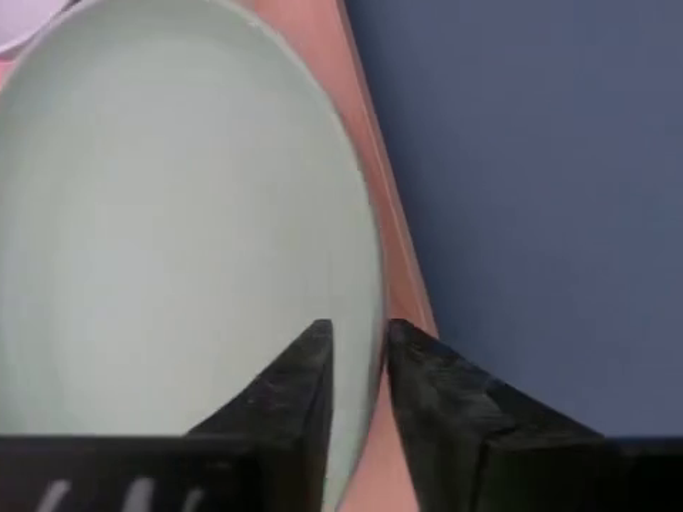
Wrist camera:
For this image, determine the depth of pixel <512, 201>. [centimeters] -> Approximately 17.7 centimetres.
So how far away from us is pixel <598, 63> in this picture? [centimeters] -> Approximately 16.6 centimetres.
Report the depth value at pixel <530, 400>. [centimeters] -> Approximately 6.7 centimetres.
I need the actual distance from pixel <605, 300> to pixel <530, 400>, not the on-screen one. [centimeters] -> Approximately 11.8 centimetres.
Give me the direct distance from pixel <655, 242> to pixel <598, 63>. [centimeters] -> Approximately 6.6 centimetres.
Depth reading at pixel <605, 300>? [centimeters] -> Approximately 16.4 centimetres.
